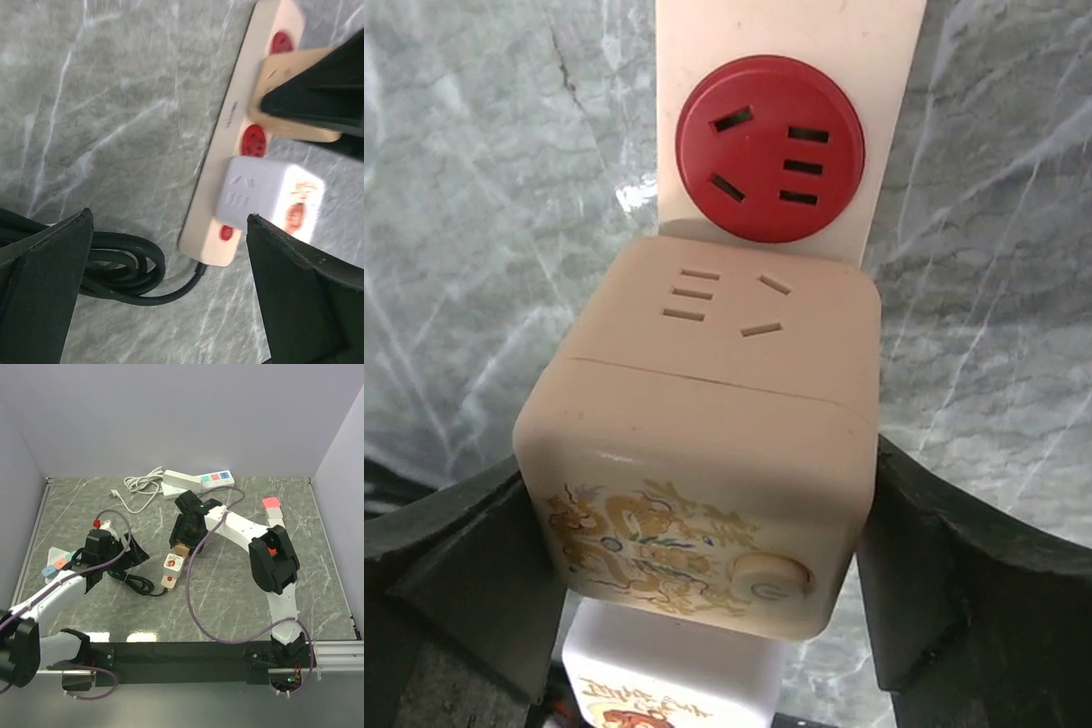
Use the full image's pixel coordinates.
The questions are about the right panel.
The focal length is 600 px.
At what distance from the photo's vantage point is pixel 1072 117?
12.1cm

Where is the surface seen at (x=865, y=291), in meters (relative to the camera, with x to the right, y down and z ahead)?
(0.027, -0.014, 0.116)

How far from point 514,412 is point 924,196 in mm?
190

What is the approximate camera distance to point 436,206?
0.638ft

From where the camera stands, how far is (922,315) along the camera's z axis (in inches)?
6.39

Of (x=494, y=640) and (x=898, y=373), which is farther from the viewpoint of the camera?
(x=898, y=373)

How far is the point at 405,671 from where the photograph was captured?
0.229 feet

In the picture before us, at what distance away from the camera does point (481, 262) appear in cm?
20.4

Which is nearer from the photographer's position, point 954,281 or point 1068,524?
point 954,281

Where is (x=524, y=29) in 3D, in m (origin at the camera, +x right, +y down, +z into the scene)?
(-0.051, -0.083, 0.147)

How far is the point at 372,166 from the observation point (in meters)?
0.192

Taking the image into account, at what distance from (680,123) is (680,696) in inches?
5.23

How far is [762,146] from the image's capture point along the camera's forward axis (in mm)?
111

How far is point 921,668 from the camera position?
0.281ft

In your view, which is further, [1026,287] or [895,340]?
[895,340]

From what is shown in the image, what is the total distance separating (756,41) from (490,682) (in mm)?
114

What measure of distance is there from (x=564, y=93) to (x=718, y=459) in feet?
0.375
